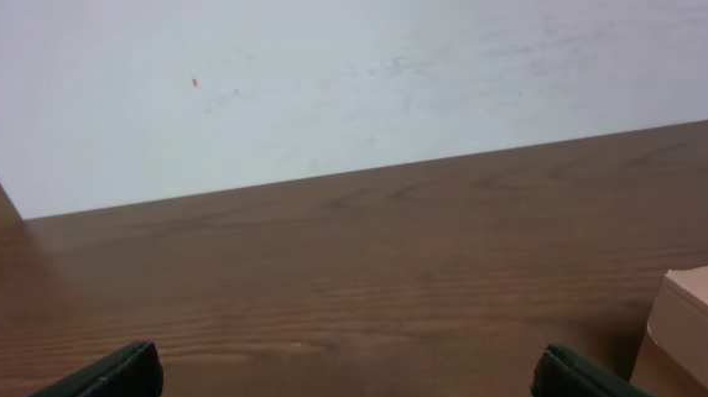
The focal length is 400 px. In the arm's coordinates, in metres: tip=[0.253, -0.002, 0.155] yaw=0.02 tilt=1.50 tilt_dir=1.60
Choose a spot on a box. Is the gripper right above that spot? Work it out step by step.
Box: pixel (685, 365)
Spot straight below the gripper: below the picture
Offset right in the picture ≈ 0.154 m
Offset up in the picture ≈ 0.067 m
Picture right, in the arm's axes = (cos(yaw), sin(yaw)) = (cos(0.02), sin(0.02)) = (1.000, 0.020)
Picture up, in the arm's axes = (-sin(yaw), cos(yaw)) = (-0.020, 1.000)
Move = offset right · picture right + offset up · picture up = 0.154 · (1.000, 0.020) + 0.067 · (-0.020, 1.000) = (0.153, 0.070) m
Target = tip + move = (0.253, -0.002) + (0.153, 0.070) = (0.406, 0.068) m
Distance to move = √(0.153² + 0.070²) = 0.168 m
Lined up (within 0.02 m)? 0.168 ≥ 0.02, so no
